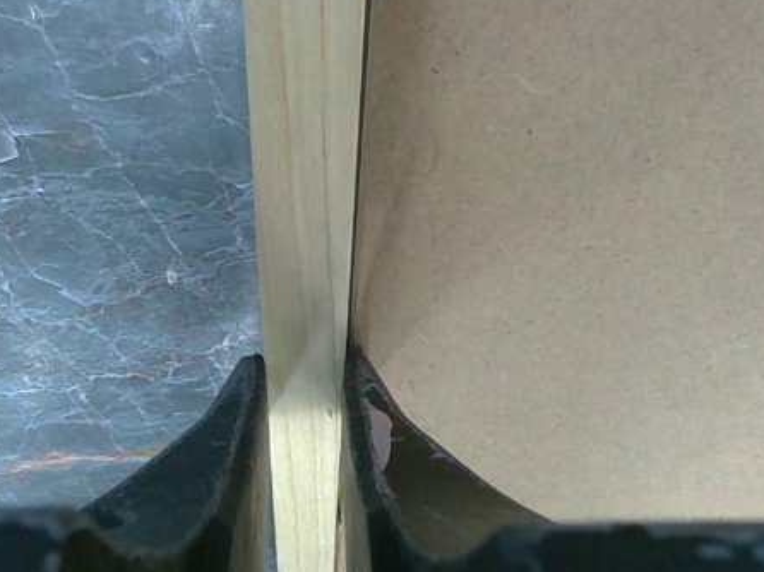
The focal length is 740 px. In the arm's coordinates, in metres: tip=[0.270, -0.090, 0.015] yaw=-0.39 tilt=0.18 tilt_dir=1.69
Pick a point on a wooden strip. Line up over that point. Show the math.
Wooden strip: pixel (292, 29)
Spot straight below the gripper: (307, 373)
Gap right in the image ≈ -0.001 m
Gap up in the image ≈ 0.072 m
Image right, in the arm's axes = (cos(yaw), sin(yaw)) = (cos(-0.39), sin(-0.39)) = (0.925, -0.380)
Image up, in the arm's axes = (-sin(yaw), cos(yaw)) = (0.380, 0.925)
Move = gap right × image right + gap up × image up = -0.001 × (0.925, -0.380) + 0.072 × (0.380, 0.925) = (0.026, 0.067) m
Goal = tip + move = (0.270, -0.090) + (0.026, 0.067) = (0.296, -0.023) m
Length of the move = √(0.026² + 0.067²) = 0.072 m
Lined up before the move (within 0.02 m)? 0.072 ≥ 0.02, so no
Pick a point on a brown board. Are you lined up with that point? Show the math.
Brown board: pixel (696, 232)
Spot straight below the gripper: (307, 373)
Gap right in the image ≈ 0.064 m
Gap up in the image ≈ 0.040 m
Image right, in the arm's axes = (cos(yaw), sin(yaw)) = (cos(-0.39), sin(-0.39)) = (0.925, -0.380)
Image up, in the arm's axes = (-sin(yaw), cos(yaw)) = (0.380, 0.925)
Move = gap right × image right + gap up × image up = 0.064 × (0.925, -0.380) + 0.040 × (0.380, 0.925) = (0.074, 0.013) m
Goal = tip + move = (0.270, -0.090) + (0.074, 0.013) = (0.344, -0.077) m
Length of the move = √(0.074² + 0.013²) = 0.075 m
Lined up (within 0.02 m)? 0.075 ≥ 0.02, so no
